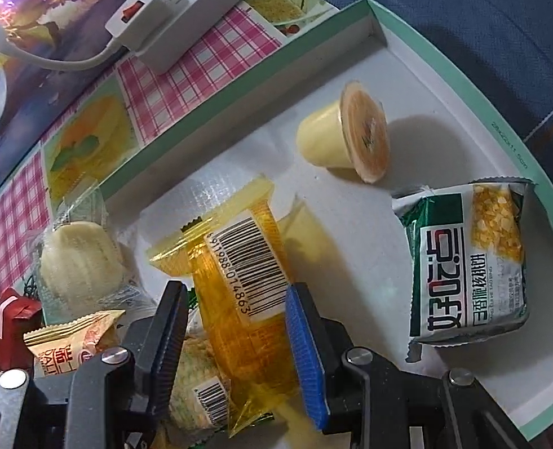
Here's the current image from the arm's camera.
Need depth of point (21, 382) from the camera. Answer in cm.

~5.7 cm

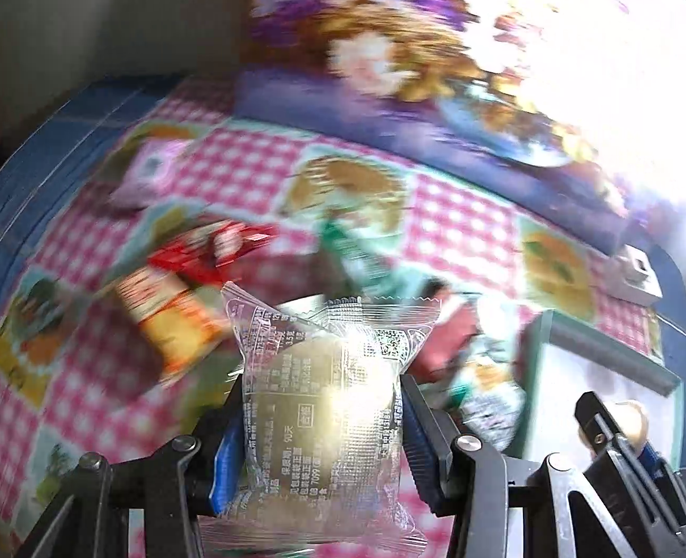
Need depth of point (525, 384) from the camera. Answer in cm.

~22.9 cm

